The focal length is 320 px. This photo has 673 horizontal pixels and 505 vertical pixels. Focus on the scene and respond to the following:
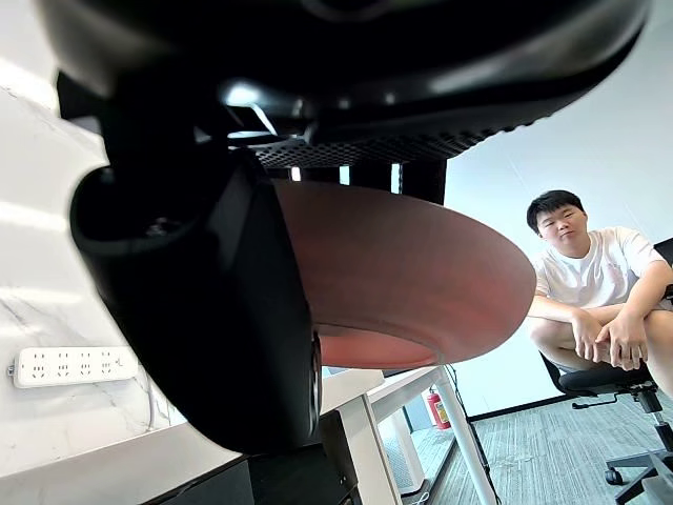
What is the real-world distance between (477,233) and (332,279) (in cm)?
4.3

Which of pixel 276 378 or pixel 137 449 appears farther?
pixel 137 449

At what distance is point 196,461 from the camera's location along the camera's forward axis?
10.07 inches

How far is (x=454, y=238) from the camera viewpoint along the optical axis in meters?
0.09

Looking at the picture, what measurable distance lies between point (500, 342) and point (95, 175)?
0.12m

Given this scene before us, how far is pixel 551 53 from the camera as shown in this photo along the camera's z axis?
43 mm

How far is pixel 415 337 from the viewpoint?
0.10m

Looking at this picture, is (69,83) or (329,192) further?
(329,192)

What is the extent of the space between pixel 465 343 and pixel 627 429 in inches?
95.60

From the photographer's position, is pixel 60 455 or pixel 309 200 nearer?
pixel 309 200

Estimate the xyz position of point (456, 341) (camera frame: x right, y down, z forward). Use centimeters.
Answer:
(3.8, 2.8, 10.5)

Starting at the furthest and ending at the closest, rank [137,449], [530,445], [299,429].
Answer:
[530,445] > [137,449] > [299,429]

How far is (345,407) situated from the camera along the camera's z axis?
0.55 metres

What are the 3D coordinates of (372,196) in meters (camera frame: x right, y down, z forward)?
(0.008, -0.015, 0.081)

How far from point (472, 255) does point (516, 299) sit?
0.088 feet

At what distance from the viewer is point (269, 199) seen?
0.06 meters

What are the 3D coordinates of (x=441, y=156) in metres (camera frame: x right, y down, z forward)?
(0.022, -0.022, 0.071)

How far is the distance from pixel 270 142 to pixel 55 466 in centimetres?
24.6

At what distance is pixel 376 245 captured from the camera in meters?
0.08

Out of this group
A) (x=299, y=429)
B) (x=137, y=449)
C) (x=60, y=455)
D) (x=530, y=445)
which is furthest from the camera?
(x=530, y=445)

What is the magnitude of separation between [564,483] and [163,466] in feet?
6.20

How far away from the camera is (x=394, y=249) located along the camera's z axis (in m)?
0.09

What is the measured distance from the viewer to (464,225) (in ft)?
0.29
